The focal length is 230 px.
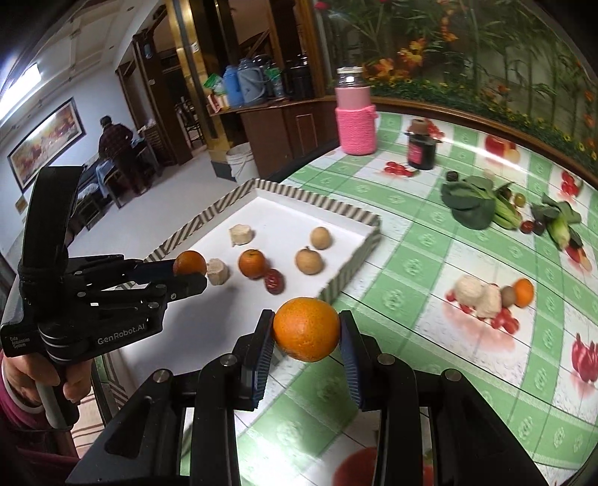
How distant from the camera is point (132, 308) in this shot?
10.4cm

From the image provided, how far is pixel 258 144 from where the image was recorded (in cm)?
151.8

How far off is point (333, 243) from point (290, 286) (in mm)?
74

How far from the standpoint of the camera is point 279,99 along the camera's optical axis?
1.267 metres

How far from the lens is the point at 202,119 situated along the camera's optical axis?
177.7 cm

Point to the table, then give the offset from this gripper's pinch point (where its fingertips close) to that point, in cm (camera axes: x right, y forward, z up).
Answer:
[430,262], offset (13.7, 9.9, 3.1)

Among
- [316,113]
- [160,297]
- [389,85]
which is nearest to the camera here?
[160,297]

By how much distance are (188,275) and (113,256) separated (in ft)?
0.276

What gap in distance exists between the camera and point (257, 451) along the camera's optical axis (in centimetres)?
13.0

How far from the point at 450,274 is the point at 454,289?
0.019m

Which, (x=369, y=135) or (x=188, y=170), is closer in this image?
(x=369, y=135)

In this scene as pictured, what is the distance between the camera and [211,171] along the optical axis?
248.3 cm

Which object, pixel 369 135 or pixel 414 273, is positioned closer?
pixel 414 273

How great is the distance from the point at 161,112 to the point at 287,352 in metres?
3.823

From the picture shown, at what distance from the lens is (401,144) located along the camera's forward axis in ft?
1.488

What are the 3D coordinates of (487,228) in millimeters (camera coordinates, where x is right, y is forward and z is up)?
(252, 243, 40)

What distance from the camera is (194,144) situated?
3594mm

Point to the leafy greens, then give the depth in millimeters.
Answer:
(469, 204), 256 millimeters

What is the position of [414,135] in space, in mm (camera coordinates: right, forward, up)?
(202, 349, 226)
